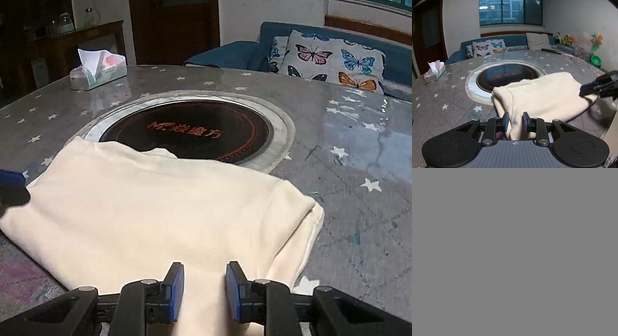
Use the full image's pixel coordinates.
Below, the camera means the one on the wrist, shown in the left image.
**Question:** Which one is farther, camera-wise: pixel (202, 180) or pixel (232, 254)?
**Answer:** pixel (202, 180)

**Question:** I'm wondering how far pixel (104, 246) is from pixel (351, 209). Report lengths in centimetres.
**Answer:** 20.6 cm

**Question:** Find the depth of pixel (104, 246). Report lengths in centimetres.
**Answer:** 17.0 cm

